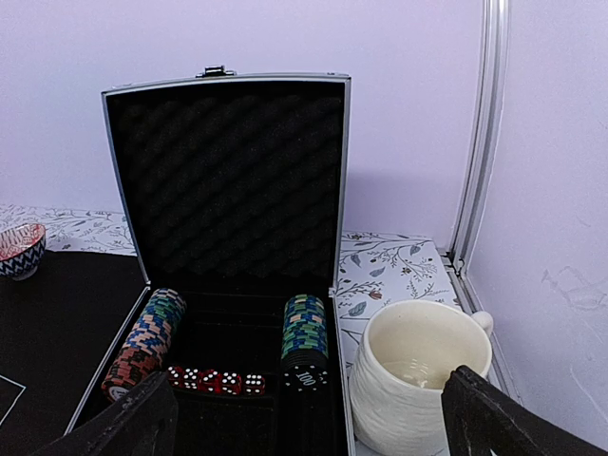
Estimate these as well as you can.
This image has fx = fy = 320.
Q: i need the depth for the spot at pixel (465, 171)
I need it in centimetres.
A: 45.4 cm
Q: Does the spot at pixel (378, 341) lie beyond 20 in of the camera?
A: no
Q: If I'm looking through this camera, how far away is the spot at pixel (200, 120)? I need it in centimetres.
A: 23.8 cm
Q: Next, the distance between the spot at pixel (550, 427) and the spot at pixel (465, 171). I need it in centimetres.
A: 46.6 cm
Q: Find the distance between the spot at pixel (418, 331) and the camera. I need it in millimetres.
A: 230 mm
